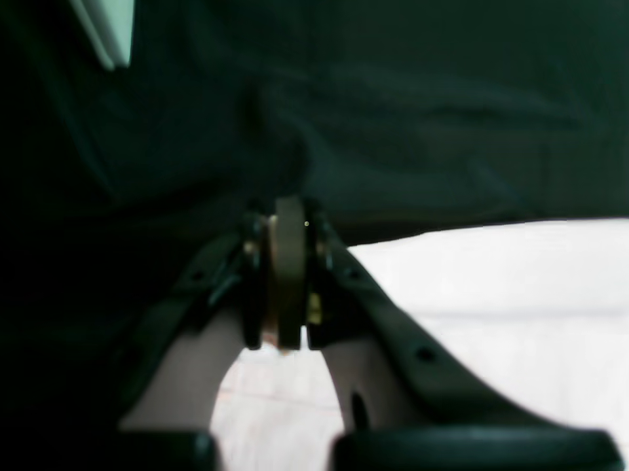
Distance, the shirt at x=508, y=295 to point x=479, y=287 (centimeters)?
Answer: Approximately 2.5 centimeters.
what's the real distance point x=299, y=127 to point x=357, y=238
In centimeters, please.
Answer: Approximately 9.8 centimeters.
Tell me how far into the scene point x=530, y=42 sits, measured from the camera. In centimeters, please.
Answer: Approximately 34.0 centimeters.
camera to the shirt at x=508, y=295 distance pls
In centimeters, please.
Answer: Approximately 29.6 centimeters.
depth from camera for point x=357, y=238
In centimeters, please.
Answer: Approximately 27.6 centimeters.
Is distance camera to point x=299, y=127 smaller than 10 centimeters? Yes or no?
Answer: No.
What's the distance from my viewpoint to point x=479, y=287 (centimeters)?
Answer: Approximately 29.2 centimeters.
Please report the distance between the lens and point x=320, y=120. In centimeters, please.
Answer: Approximately 28.5 centimeters.
